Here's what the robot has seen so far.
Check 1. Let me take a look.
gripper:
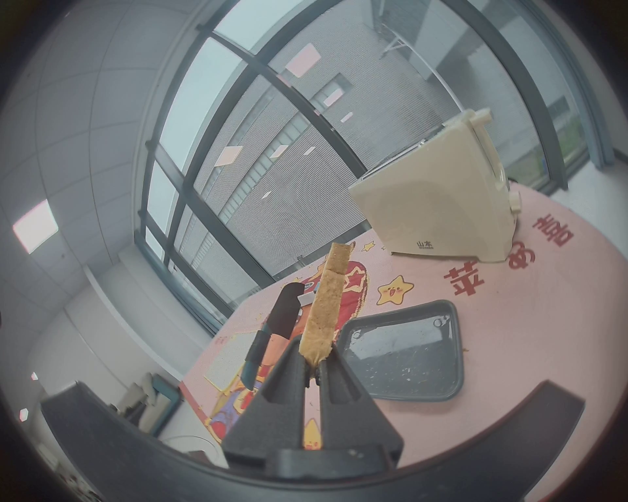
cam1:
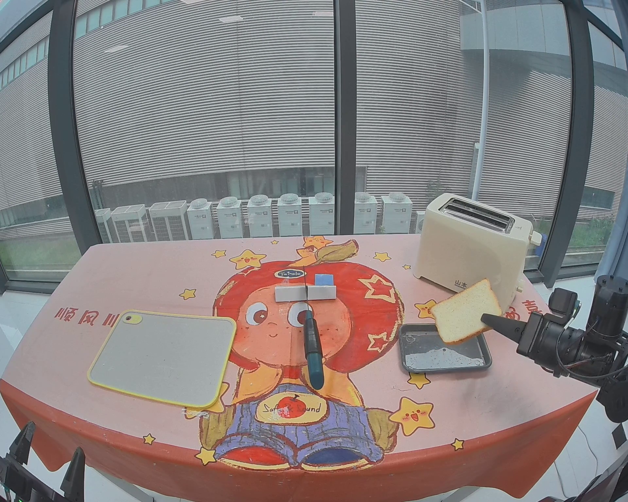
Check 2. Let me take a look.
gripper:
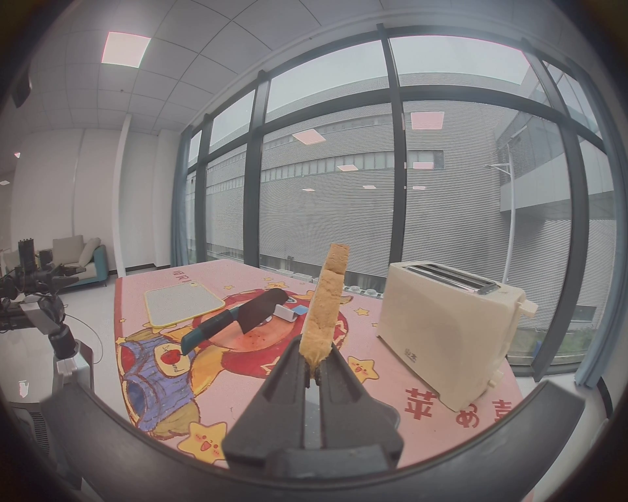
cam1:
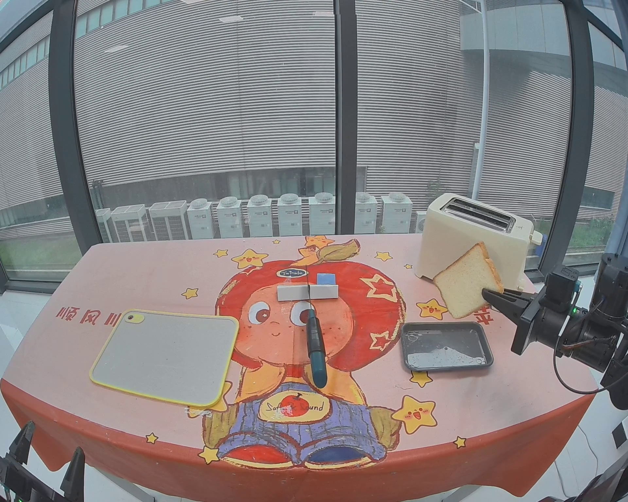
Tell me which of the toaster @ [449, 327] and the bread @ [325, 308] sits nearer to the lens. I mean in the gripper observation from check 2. bread
